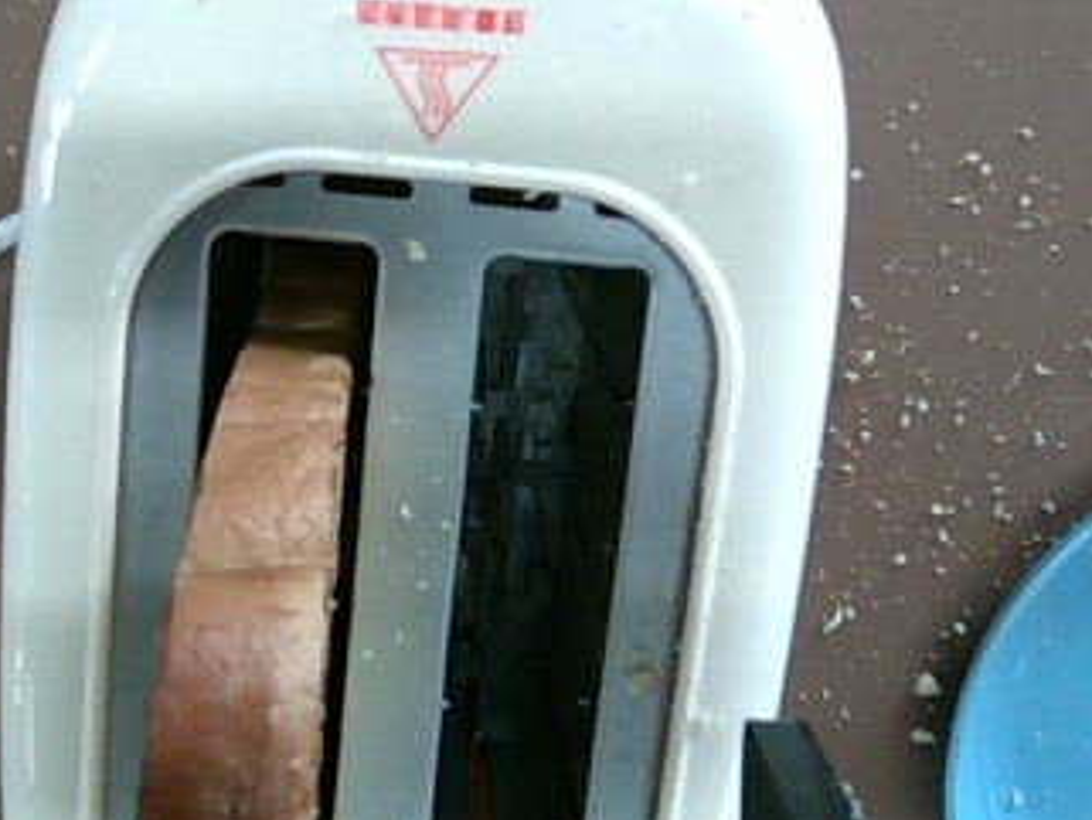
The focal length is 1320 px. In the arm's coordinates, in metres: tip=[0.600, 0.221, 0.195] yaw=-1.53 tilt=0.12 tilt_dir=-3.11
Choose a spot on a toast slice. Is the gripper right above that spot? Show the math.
Toast slice: pixel (246, 685)
Spot straight below the gripper: (388, 589)
Offset right in the image ≈ -0.011 m
Offset up in the image ≈ 0.022 m, ignoring height (the point only appears below the landing spot because of the viewpoint)
Image right, in the arm's axes = (cos(yaw), sin(yaw)) = (cos(-1.53), sin(-1.53)) = (0.041, -0.999)
Image up, in the arm's axes = (-sin(yaw), cos(yaw)) = (0.999, 0.041)
Move = offset right * image right + offset up * image up = -0.011 * (0.041, -0.999) + 0.022 * (0.999, 0.041) = (0.022, 0.012) m
Target = tip + move = (0.600, 0.221) + (0.022, 0.012) = (0.622, 0.233) m
Length of the move = sqrt(0.022^2 + 0.012^2) = 0.025 m
Lined up (within 0.02 m)? 0.025 >= 0.02, so no
